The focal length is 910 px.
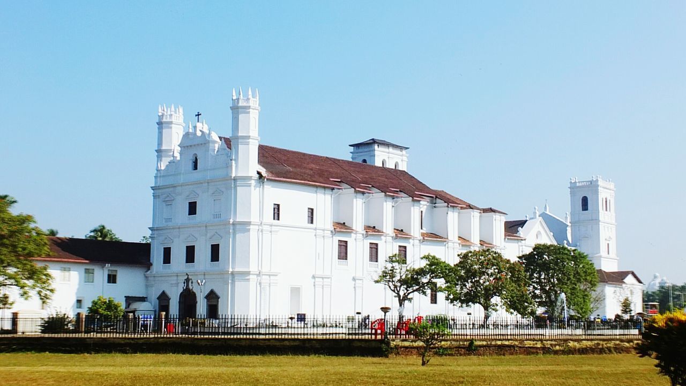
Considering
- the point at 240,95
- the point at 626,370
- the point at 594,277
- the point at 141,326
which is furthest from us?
the point at 594,277

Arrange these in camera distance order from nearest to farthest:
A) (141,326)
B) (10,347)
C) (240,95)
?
1. (10,347)
2. (141,326)
3. (240,95)

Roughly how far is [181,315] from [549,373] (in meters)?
33.7

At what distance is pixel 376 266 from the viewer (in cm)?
6109

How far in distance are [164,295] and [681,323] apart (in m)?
41.6

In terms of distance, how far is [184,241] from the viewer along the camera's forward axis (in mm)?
57406

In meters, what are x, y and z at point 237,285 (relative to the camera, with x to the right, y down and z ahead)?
(-6.25, 5.49, 53.72)

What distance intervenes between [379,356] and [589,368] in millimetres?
6988

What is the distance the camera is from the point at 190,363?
92.2ft

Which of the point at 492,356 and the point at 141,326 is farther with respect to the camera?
the point at 141,326

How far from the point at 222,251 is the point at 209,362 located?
26.4 metres

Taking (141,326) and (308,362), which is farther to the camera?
(141,326)

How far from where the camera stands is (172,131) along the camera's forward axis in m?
61.0

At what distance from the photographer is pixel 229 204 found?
5512 centimetres

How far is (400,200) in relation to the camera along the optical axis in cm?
6538

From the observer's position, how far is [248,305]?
53.3 m

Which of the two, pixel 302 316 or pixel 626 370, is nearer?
pixel 626 370

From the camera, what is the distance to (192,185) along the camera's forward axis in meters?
57.8

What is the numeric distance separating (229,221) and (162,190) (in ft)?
24.8

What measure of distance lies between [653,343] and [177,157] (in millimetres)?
43524

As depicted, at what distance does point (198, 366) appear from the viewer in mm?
26797

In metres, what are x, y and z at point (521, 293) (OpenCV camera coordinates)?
(11.00, 6.20, 55.88)

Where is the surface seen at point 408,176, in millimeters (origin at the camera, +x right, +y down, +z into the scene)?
(5296, -1373, 73625)
